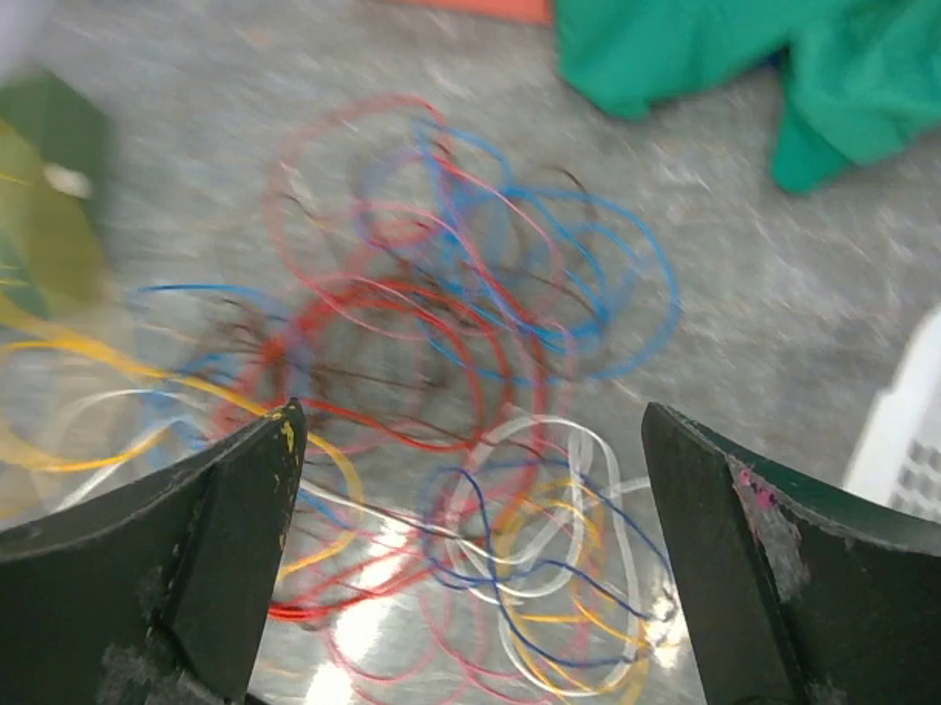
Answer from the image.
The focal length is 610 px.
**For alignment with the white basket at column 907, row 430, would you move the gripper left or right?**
right

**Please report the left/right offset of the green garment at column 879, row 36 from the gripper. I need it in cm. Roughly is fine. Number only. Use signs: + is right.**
+23

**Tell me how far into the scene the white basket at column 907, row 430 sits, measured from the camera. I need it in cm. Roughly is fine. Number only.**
24

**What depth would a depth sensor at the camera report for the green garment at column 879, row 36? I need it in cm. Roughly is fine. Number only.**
34

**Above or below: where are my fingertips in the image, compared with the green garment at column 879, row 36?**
below

